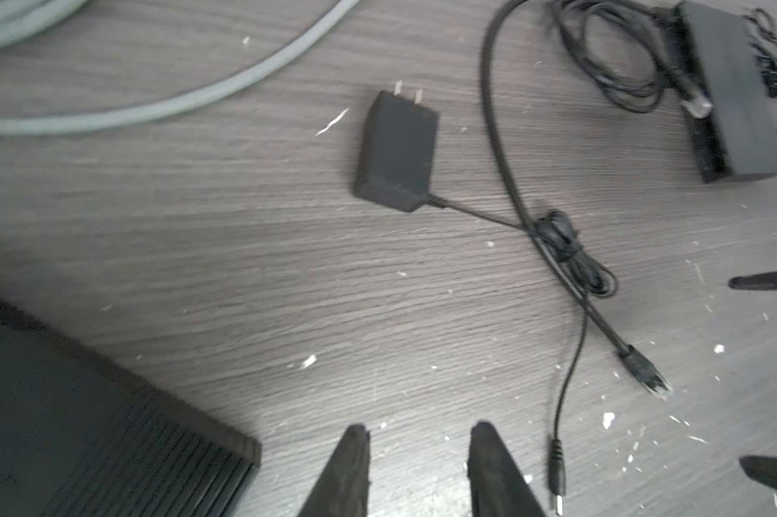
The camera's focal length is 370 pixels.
Query: When adding a border on one side to centre the switch seen at <732, 92>, which side gets the border, left or right?
Result: right
Query: With pixel x growing to the right, is the gripper's x-coordinate smaller or larger than the switch seen at <732, 92>'s in the camera image?
Result: smaller
